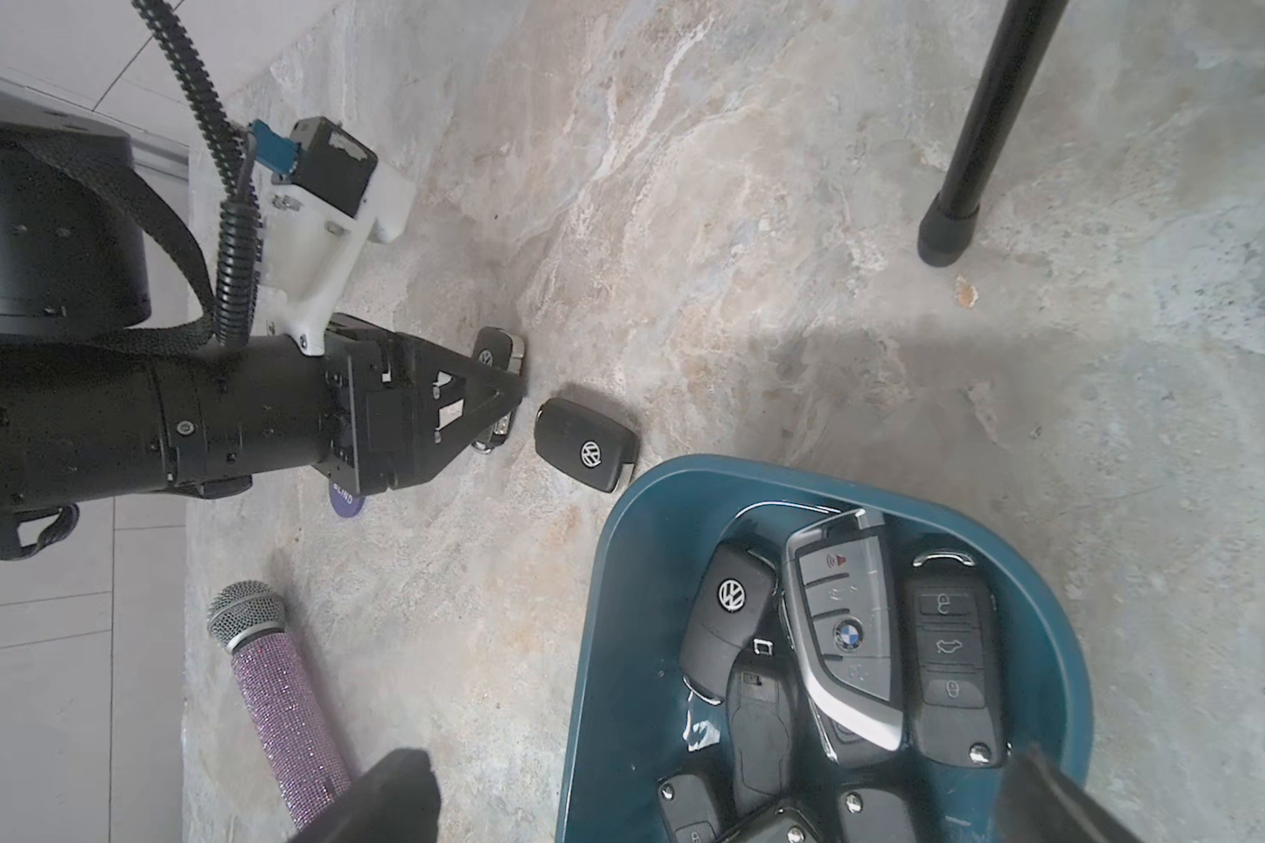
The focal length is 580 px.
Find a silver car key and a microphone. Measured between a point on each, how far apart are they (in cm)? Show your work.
Silver car key: pixel (835, 567), depth ≈ 22.0 cm
Microphone: pixel (244, 614), depth ≈ 47.5 cm
Gap across the image ≈ 43.4 cm
Depth gap = 47.5 − 22.0 = 25.5 cm
Total distance = √(gap across the image² + depth gap²) = √(43.4² + 25.5²) = 50.3 cm
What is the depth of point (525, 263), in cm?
36.0
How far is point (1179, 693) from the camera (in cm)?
18.8
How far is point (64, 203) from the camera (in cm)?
20.1
